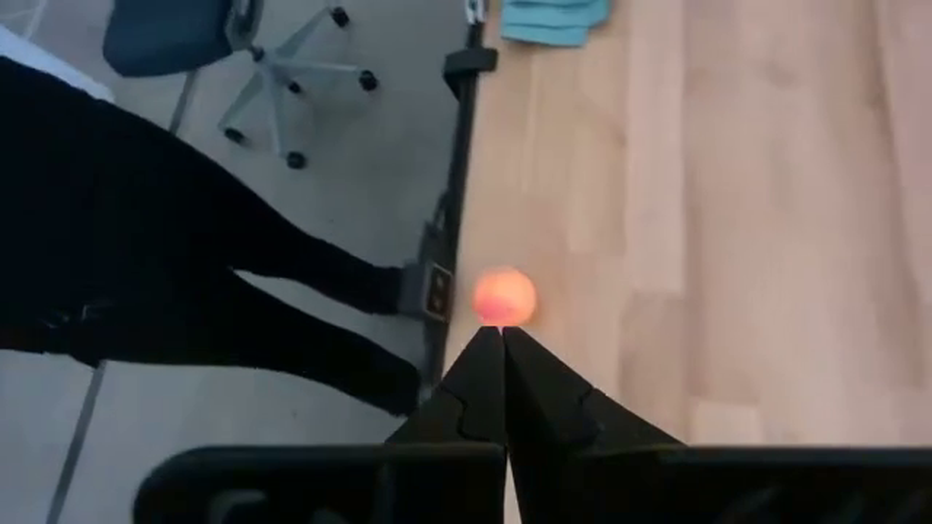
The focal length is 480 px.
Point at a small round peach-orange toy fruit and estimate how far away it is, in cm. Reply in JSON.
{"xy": [506, 293], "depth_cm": 37.7}
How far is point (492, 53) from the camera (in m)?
0.494
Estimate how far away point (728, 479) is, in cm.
3.6
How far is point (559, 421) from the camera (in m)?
0.066
